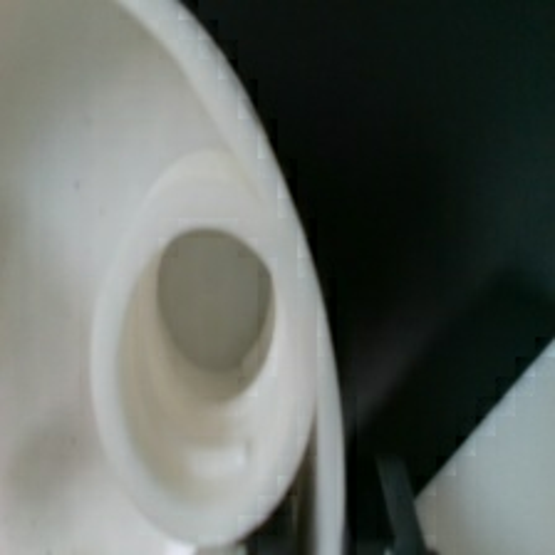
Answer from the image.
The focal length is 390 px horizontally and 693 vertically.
Input: I wonder if the surface at (474, 412) is further away from the camera than the surface at (55, 85). Return a boolean.
Output: true
Input: More than 200 mm between the camera and the surface at (199, 501)? Return a boolean.
Output: false
Input: distance camera the surface at (424, 100)
Tell me briefly.
Output: The scene depth at the surface at (424, 100) is 87 mm.
